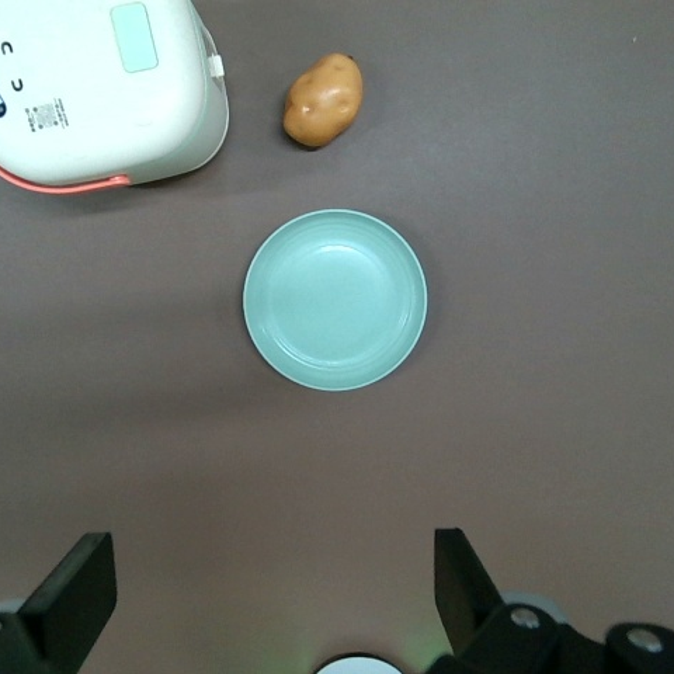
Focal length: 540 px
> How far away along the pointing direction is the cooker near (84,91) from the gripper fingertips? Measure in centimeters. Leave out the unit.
26.7
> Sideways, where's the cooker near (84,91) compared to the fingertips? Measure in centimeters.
left 16.0
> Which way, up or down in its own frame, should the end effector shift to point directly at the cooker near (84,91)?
up
